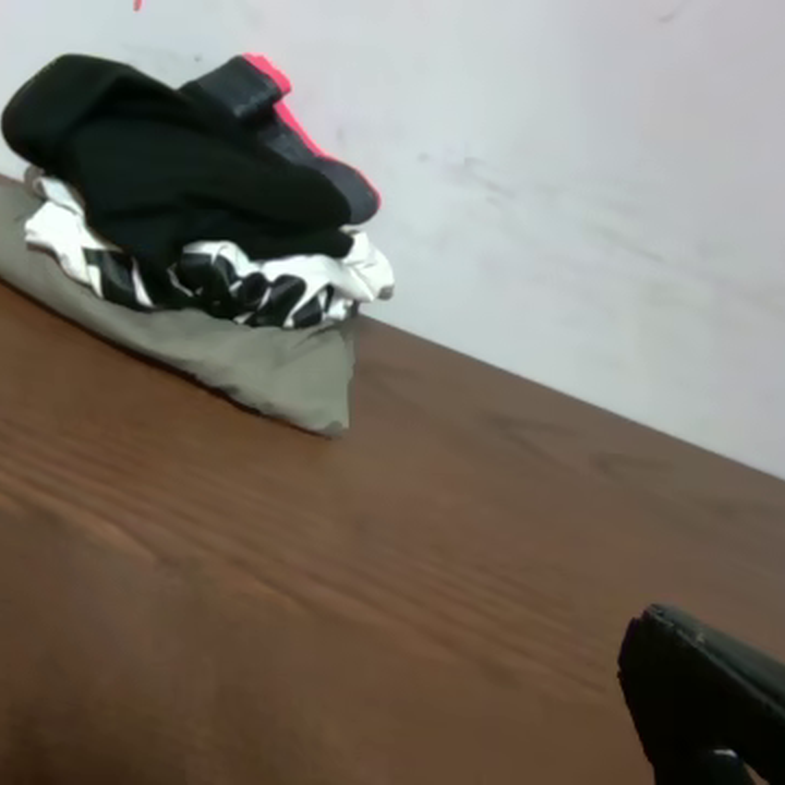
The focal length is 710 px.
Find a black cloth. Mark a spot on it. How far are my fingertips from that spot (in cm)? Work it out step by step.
Where the fingertips would meet: at (288, 644), depth ≈ 9.5 cm
Black cloth: at (182, 184), depth ≈ 41.9 cm
Forward = object depth − fingertip depth = 41.9 − 9.5 = 32.4 cm
Right of the fingertips ≈ -6.6 cm
Down from the fingertips ≈ -15.8 cm
Straight-line distance = √(forward² + right² + down²) = √(32.4² + (-6.6)² + (-15.8)²) = 36.6 cm
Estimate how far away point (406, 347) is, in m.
0.60
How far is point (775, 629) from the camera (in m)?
0.45
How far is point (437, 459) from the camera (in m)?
0.47
